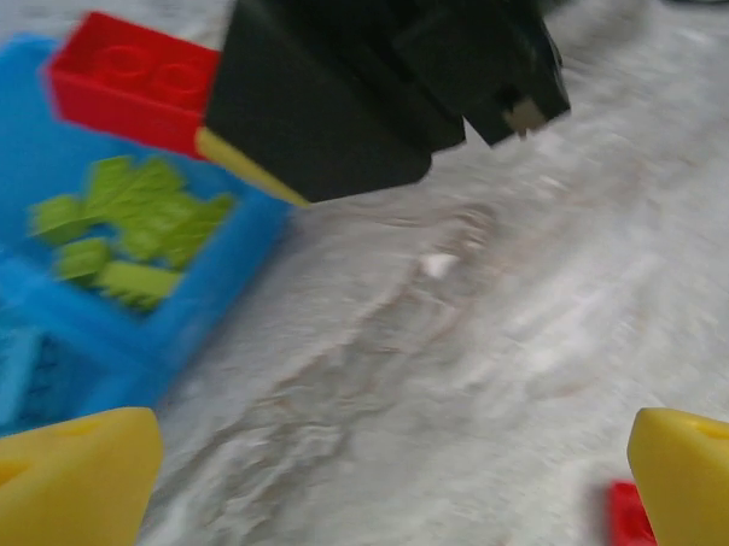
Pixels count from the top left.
1. If the rule is 'grab the green brick at pixel (57, 217) unless it is closer to the camera than the red lego at pixel (129, 81)', should the green brick at pixel (57, 217) be grabbed?
yes
2. Suppose the red lego at pixel (129, 81) and a cup placed at the exact middle of the image trade positions. Which way does the cup travel, left or right?
left
3. If you rotated this photo by 180 degrees, would the green brick at pixel (57, 217) be the lower of the two, compared with the red lego at pixel (129, 81)?
no
4. Pulled directly away from the camera, would the red lego at pixel (129, 81) lead the way ahead of the green brick at pixel (57, 217)?
no
5. Suppose the picture is shown in a mirror. Does the green brick at pixel (57, 217) then appear on the right?
yes
